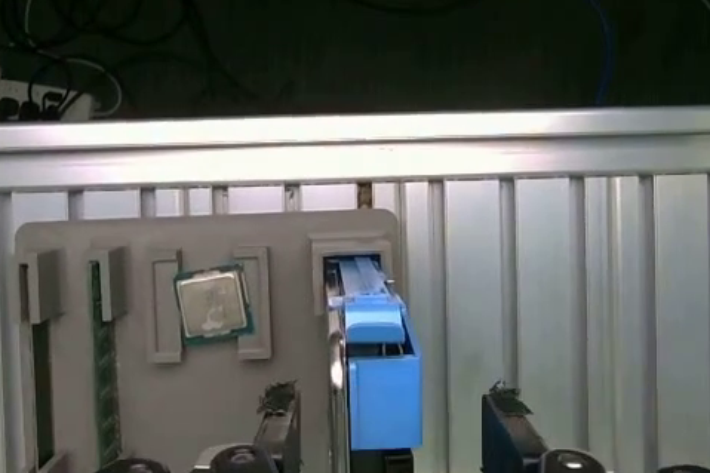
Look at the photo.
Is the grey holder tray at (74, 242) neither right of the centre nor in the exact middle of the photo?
yes
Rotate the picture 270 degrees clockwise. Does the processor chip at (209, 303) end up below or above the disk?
below
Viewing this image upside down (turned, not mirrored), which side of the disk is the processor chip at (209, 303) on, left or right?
right
